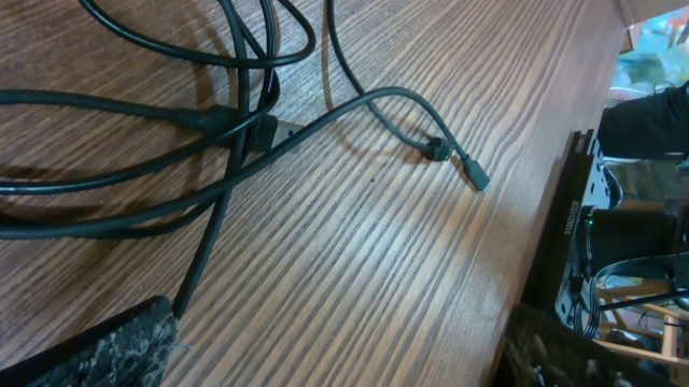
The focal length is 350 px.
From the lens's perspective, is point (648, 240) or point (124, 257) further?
point (648, 240)

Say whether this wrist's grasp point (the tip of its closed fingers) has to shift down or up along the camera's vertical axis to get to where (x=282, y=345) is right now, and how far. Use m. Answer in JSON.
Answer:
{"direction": "down", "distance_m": 0.033}

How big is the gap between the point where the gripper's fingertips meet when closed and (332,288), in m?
0.079

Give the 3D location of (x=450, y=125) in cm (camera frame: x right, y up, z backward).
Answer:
(7.5, 4.9, -24.8)

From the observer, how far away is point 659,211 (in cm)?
29.6

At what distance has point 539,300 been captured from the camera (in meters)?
0.292

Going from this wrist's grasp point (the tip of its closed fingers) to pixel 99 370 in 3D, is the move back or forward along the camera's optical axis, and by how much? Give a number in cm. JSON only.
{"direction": "back", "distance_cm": 2.8}

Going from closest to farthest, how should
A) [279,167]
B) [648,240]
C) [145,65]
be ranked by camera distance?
[145,65] < [279,167] < [648,240]

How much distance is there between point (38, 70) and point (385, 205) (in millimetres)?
157

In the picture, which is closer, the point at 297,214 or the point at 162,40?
the point at 162,40

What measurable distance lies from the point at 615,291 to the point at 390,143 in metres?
1.942

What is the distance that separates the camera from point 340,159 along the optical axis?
18.1 cm

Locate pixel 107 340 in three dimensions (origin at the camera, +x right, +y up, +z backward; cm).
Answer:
(-4.8, -2.9, -6.9)

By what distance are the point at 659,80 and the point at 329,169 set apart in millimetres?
2431

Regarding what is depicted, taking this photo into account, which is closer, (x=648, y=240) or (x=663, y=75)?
(x=648, y=240)

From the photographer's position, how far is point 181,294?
0.415ft

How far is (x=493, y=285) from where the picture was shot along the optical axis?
27.5 centimetres

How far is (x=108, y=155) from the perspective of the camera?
0.116 meters

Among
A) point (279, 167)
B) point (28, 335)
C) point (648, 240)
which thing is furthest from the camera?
point (648, 240)

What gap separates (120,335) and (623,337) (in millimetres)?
2906

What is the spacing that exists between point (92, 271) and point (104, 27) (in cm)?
8.2

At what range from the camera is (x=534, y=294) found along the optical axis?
0.302 meters

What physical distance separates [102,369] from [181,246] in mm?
64

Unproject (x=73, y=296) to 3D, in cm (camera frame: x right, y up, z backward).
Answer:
(-8.5, -3.2, -10.8)

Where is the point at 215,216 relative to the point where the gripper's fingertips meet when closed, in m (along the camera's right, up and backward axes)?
(-0.049, 0.025, -0.040)

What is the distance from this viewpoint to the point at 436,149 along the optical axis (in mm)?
228

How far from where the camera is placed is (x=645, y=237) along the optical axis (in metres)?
0.289
